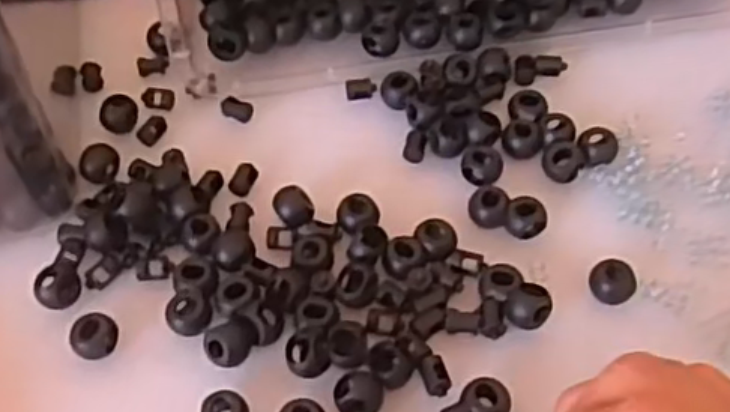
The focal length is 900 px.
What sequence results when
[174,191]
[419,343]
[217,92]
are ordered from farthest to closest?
[217,92] → [174,191] → [419,343]

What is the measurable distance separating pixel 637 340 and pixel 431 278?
81 millimetres

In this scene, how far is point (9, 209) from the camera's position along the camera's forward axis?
0.374 metres

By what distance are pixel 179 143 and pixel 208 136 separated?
0.043 feet

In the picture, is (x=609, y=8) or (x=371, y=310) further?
(x=609, y=8)

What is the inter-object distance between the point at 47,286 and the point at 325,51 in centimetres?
16.8

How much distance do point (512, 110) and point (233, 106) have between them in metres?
0.127

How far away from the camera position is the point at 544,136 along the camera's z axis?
39.3cm

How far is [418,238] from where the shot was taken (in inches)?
14.16

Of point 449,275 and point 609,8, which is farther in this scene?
point 609,8

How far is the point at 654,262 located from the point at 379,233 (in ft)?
0.361

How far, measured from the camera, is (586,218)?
1.217 feet

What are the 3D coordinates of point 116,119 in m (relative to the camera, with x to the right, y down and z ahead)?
(-0.112, -0.039, 0.409)

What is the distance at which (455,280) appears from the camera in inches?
13.86

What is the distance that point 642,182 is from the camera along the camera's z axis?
1.243 ft

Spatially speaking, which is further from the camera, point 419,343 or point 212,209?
point 212,209

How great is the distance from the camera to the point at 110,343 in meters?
0.343

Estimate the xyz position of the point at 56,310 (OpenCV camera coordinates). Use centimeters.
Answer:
(-12.0, 4.1, 35.2)

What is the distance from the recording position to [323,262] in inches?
14.07

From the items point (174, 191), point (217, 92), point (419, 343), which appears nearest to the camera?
point (419, 343)

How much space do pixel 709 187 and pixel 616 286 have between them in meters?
0.068

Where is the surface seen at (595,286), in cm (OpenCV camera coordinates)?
(8.9, 3.1, 34.6)

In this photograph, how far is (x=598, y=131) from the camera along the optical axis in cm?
38.9
